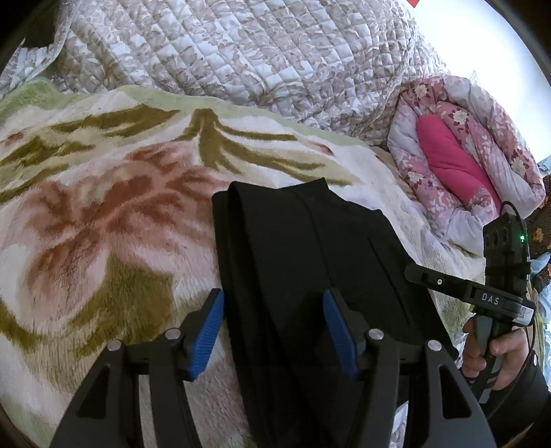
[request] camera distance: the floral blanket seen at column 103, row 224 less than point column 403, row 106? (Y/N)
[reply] Y
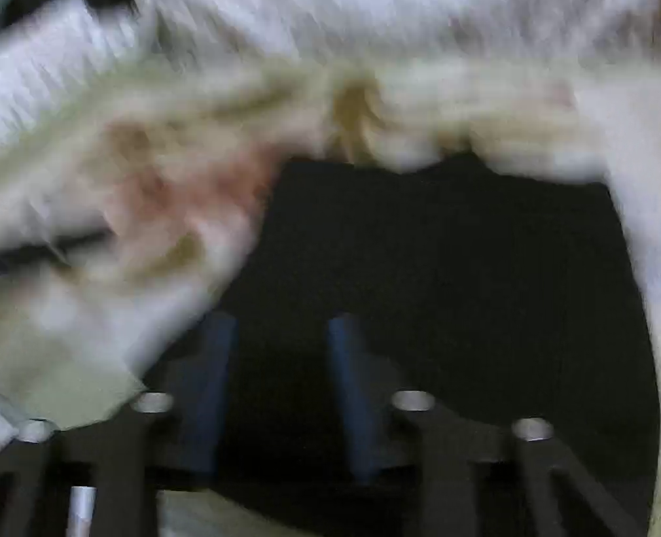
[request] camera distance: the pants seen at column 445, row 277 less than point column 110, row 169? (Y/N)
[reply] Y
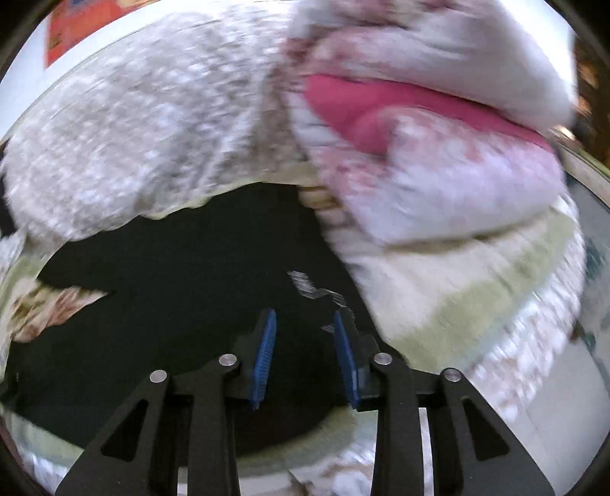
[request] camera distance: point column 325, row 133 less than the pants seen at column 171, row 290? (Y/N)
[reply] N
